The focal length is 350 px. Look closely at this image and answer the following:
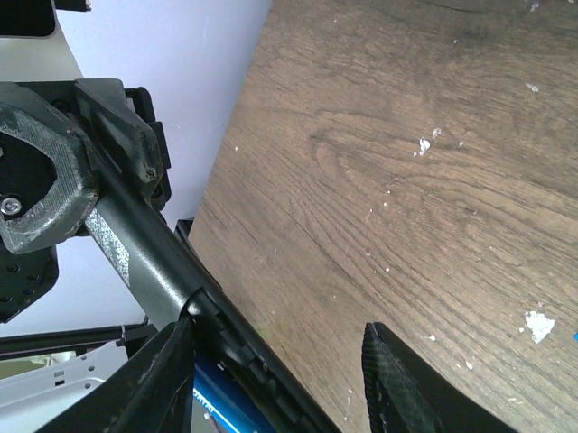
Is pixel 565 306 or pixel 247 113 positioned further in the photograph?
pixel 247 113

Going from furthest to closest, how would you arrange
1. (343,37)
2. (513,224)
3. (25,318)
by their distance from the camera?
(25,318) > (343,37) > (513,224)

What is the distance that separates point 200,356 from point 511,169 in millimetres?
256

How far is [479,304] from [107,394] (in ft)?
0.89

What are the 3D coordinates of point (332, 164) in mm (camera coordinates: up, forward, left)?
(58, 392, -51)

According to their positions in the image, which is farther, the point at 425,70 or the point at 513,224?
the point at 425,70

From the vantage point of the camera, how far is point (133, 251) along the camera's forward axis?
0.356 ft

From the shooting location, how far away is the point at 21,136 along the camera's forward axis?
120mm

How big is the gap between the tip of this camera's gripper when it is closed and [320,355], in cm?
31.2

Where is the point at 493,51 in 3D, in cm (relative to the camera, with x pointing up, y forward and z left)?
(12.8, 27.2, -16.1)

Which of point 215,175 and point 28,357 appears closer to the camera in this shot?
point 215,175

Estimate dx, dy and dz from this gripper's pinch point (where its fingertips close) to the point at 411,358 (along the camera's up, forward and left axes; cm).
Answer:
(0.6, -2.5, -2.3)

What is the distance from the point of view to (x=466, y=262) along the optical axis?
10.76 inches

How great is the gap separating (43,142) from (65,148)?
0.038ft

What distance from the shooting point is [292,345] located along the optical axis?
41.8 centimetres

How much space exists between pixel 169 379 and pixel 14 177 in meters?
0.11

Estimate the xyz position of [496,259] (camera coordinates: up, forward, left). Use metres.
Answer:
(-0.032, 0.257, -0.154)

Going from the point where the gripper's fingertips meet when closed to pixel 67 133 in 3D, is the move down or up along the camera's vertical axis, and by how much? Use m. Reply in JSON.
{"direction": "up", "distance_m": 0.061}

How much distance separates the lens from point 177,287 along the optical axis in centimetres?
10.1

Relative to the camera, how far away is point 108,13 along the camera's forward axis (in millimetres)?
481

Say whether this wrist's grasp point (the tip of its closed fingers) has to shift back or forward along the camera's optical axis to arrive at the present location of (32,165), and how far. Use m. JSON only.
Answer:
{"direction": "forward", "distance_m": 0.032}

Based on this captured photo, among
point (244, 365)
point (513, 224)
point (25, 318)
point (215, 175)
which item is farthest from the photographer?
point (25, 318)

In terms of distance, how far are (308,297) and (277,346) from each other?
0.284 feet

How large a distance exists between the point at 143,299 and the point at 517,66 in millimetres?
295

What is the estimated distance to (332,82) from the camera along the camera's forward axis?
404mm

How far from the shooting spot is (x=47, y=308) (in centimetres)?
66.7

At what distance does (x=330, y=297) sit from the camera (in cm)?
37.7
